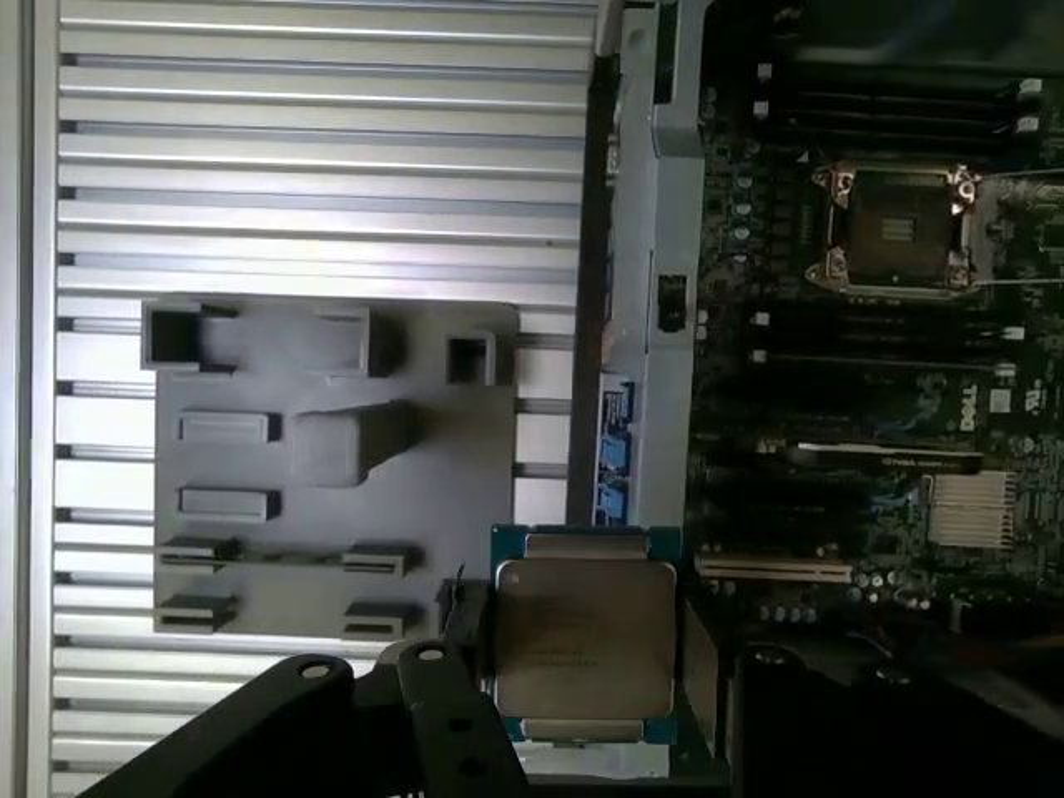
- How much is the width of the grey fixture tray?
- 21.5cm
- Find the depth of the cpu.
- 15.5cm
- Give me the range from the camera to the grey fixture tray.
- 25.8cm
